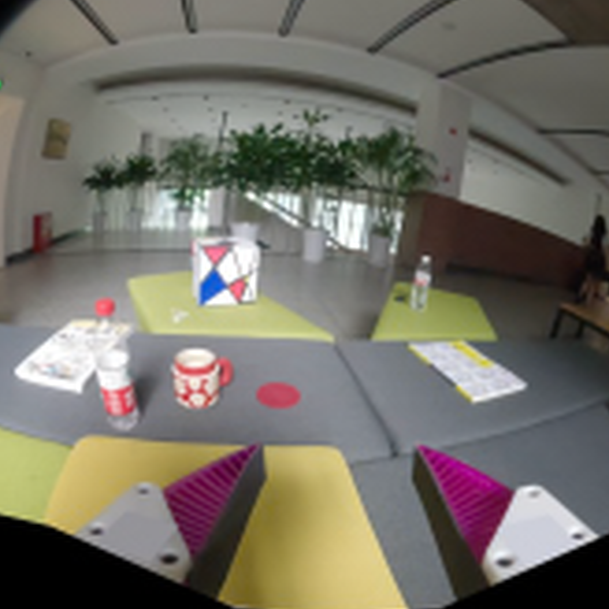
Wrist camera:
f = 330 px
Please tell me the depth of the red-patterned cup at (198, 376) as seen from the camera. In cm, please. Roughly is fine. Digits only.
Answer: 55
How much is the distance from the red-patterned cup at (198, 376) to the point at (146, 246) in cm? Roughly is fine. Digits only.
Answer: 429
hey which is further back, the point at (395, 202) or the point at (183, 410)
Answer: point at (395, 202)
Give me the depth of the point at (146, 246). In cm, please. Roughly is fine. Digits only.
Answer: 418
